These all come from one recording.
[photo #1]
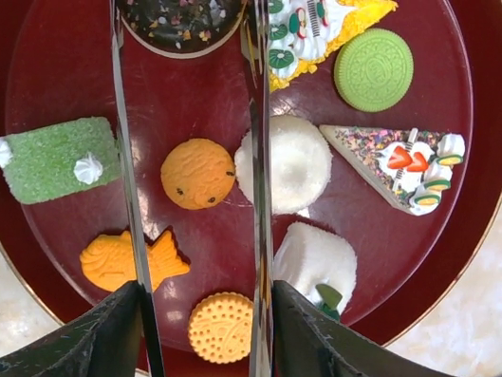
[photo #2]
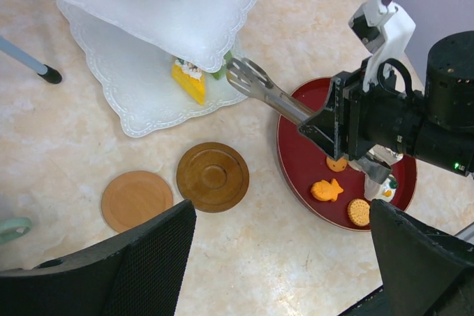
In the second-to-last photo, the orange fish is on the left.
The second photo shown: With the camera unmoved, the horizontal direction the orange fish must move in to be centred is left.
